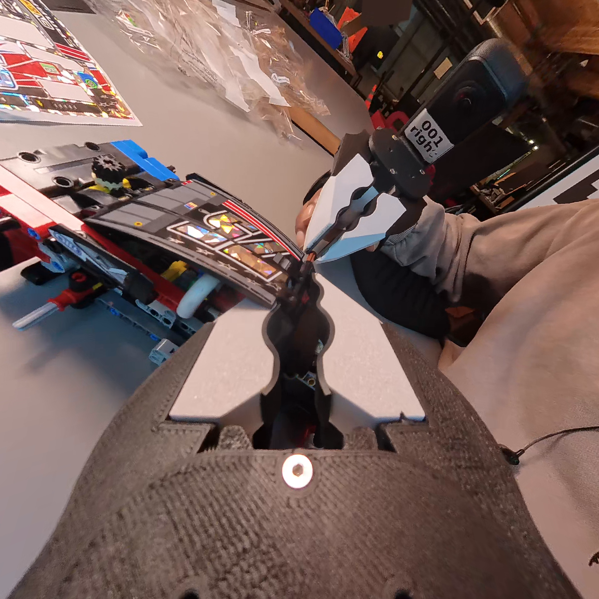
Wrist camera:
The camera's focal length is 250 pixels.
Question: What's the distance to the point at x=493, y=211 from the camera position? Use a full sentence.
Answer: The distance between the lens and the point at x=493, y=211 is 2890 millimetres.

Question: What's the z-distance of the black stickered roof panel at x=210, y=233 from the camera? Use a full sentence.
Answer: The range from the camera to the black stickered roof panel at x=210, y=233 is 109 millimetres.

Question: Say which is nearer to the lens: the point at x=45, y=425 or the point at x=544, y=195. Use a full sentence.
Answer: In this photo, of the point at x=45, y=425 and the point at x=544, y=195, the one closer to the camera is the point at x=45, y=425.

Question: For this image, is the point at x=350, y=239 less than 90 millimetres away from the camera?
Answer: No

Question: Figure out the depth difference between the point at x=276, y=0 and the closer point at x=577, y=494
Use a full sentence.
Answer: The point at x=276, y=0 is more remote from the camera than the point at x=577, y=494 by 1925 millimetres.

